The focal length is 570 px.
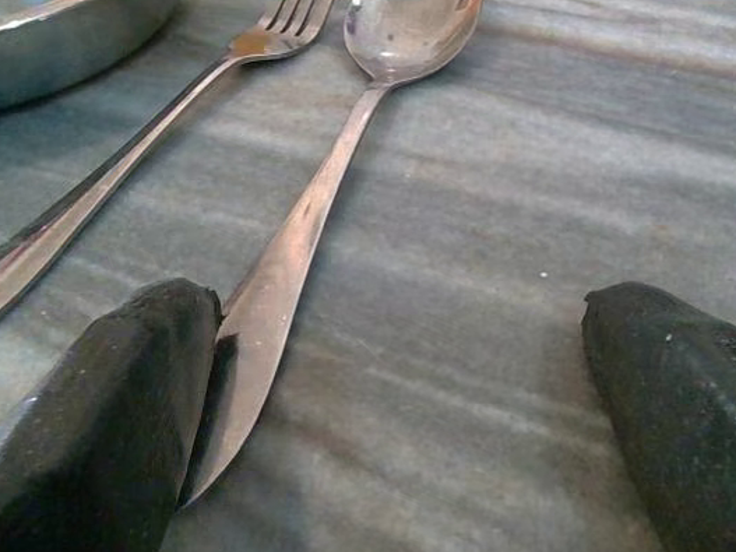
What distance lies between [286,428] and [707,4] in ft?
0.61

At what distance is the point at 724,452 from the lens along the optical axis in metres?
0.06

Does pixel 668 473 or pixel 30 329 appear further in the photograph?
pixel 30 329

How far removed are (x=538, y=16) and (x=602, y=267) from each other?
4.11 inches

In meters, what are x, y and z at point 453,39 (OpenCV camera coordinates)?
(0.023, -0.064, 0.153)

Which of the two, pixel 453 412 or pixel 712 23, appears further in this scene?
pixel 712 23

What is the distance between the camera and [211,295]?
0.10 m

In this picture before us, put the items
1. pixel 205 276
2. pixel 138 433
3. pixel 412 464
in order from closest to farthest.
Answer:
pixel 138 433, pixel 412 464, pixel 205 276

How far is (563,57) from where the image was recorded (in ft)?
0.53

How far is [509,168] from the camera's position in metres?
0.13

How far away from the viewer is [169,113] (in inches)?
5.84

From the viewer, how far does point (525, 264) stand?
11.2 cm

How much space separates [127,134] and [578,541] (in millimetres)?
136

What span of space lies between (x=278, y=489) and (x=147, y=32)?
140 millimetres

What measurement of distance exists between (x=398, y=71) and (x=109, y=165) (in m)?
0.08

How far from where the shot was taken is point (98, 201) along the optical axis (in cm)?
12.8

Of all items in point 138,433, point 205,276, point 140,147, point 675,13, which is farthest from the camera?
point 675,13

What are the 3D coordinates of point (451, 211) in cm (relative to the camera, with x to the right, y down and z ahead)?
(1.8, -1.4, 12.2)

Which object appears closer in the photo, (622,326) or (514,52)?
(622,326)

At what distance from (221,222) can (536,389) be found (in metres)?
0.07

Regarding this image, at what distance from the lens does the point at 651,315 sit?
79mm

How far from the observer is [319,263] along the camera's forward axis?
116 millimetres

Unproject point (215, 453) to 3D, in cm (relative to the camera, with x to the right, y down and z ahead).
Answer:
(-2.4, 2.7, 8.7)
